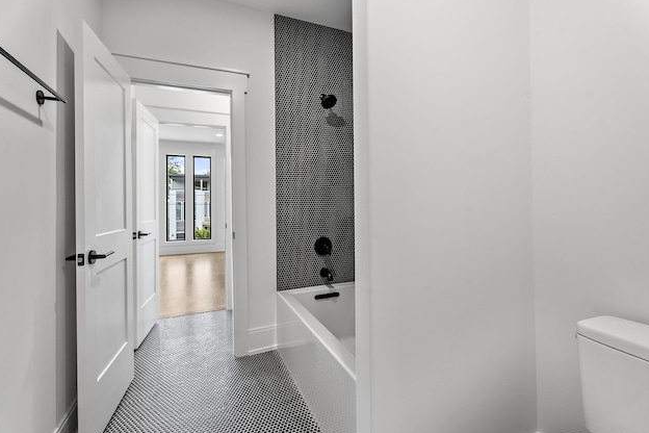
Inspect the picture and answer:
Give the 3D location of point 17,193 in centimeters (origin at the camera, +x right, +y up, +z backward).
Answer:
(-111, 8, -111)

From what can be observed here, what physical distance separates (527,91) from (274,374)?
2.18m

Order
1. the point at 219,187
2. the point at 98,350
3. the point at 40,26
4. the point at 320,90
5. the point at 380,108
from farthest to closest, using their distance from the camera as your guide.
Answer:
the point at 219,187
the point at 320,90
the point at 98,350
the point at 40,26
the point at 380,108

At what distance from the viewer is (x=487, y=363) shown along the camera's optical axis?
121 centimetres

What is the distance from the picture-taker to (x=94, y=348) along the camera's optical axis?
1453 mm

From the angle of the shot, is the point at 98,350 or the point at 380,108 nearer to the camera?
the point at 380,108

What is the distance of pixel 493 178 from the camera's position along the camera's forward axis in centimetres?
122

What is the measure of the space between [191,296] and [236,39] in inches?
120

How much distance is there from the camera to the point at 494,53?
48.4 inches

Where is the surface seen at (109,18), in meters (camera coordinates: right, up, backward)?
(-1.45, 1.33, -2.06)

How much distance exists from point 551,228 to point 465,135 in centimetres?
53

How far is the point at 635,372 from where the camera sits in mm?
834

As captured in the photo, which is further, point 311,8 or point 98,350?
point 311,8

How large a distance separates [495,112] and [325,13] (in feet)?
6.05

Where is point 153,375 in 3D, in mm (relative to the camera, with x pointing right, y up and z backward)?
(-1161, -1077, -2073)

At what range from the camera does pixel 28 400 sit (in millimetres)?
1143

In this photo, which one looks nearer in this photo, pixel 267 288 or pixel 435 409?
pixel 435 409

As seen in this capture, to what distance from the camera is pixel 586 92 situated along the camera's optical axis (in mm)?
1103

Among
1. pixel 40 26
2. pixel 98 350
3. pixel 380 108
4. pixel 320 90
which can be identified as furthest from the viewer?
pixel 320 90

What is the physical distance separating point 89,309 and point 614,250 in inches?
84.1

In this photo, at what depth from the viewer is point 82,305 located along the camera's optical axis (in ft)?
4.50

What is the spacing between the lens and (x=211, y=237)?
770 centimetres

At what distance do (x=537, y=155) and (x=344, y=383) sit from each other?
4.12ft
